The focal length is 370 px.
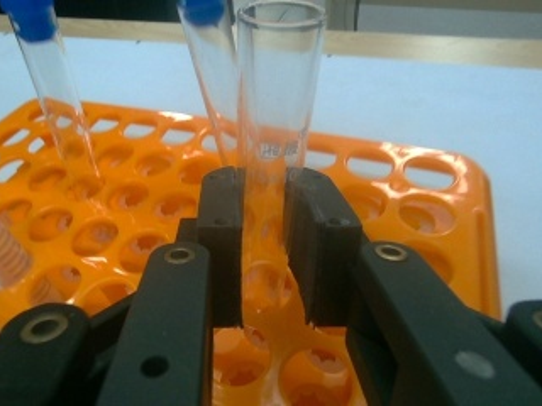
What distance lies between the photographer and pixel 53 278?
4.80 inches

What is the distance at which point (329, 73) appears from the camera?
0.998 feet

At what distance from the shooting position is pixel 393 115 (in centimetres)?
25.8

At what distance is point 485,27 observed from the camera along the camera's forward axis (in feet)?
5.746

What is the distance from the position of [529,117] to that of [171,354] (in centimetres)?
27.6

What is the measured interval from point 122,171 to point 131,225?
0.035 m

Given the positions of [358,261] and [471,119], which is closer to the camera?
[358,261]

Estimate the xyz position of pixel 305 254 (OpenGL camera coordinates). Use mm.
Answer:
(8, -12, -83)

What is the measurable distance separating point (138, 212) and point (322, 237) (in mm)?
90

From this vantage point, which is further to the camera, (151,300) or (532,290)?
(532,290)

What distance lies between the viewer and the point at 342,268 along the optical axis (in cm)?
7.9

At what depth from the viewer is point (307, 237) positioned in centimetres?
8.2

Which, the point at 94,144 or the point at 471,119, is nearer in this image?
the point at 94,144

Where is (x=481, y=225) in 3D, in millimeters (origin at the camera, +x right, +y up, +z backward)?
(70, -8, -130)

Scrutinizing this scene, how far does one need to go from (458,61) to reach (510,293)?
25.6 centimetres

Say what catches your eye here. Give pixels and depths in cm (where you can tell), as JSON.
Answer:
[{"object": "orange rack", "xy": [471, 195], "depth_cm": 13.9}, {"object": "clear uncapped tube", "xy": [282, 83]}]

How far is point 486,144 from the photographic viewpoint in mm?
231

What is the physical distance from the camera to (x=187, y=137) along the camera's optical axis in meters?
0.183
